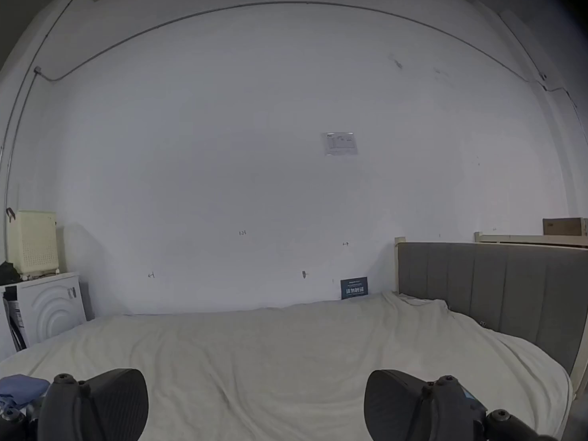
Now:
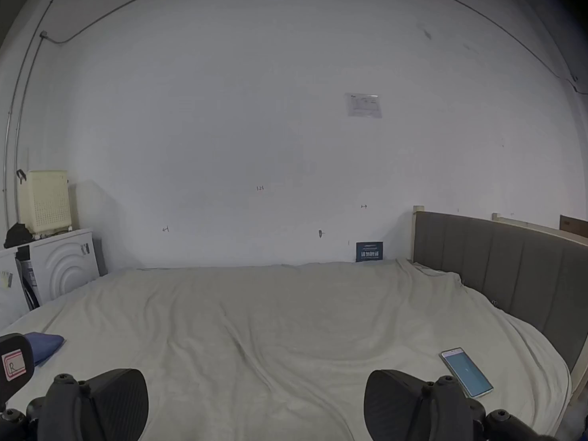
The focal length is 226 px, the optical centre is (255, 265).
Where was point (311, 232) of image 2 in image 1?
[293, 273]
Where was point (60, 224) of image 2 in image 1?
[48, 266]
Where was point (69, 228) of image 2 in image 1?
[57, 271]
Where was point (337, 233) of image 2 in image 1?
[320, 272]
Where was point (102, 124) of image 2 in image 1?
[90, 167]
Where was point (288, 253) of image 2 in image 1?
[273, 296]
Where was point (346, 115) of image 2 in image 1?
[323, 155]
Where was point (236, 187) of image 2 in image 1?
[219, 232]
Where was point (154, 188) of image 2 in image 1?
[139, 234]
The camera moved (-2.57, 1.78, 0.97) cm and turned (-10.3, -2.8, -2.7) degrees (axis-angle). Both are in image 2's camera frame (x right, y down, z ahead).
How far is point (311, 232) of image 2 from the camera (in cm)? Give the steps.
Same point in image 1: (293, 273)
Lens distortion: small
Without the rotation = (293, 273) rotated by (10.3, 2.8, 2.7) degrees = (305, 234)
Parallax in x = 305 - 311 = -6 px, too small to triangulate
Estimated depth ≈ 129.0 cm
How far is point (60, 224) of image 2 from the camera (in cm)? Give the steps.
Same point in image 1: (48, 266)
Lens distortion: too large to triangulate
Estimated depth ≈ 126.4 cm
